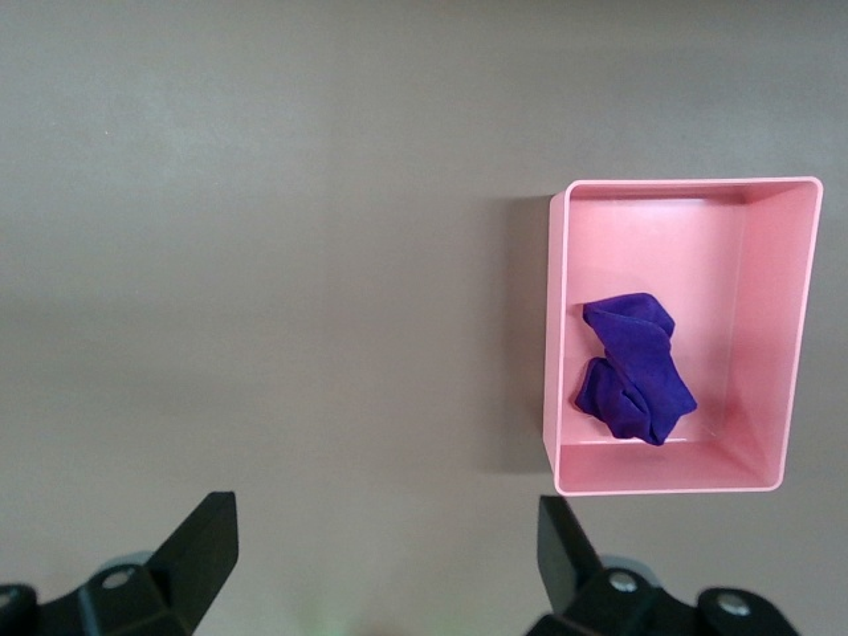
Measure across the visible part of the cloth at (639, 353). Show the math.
True span: about 16.5 cm
Endpoints: (632, 438), (645, 293)
Span in the image = sqrt((645 - 632)^2 + (438 - 293)^2) = 146 px
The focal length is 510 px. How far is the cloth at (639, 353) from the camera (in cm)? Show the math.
Depth = focal length * true span / span in the image = 510 * 16.5 / 146 = 57.6 cm
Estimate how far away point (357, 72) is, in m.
0.540
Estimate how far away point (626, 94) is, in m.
0.545
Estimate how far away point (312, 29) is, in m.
0.532
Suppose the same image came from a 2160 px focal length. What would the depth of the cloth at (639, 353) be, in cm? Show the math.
Depth = focal length * true span / span in the image = 2160 * 16.5 / 146 = 244.1 cm
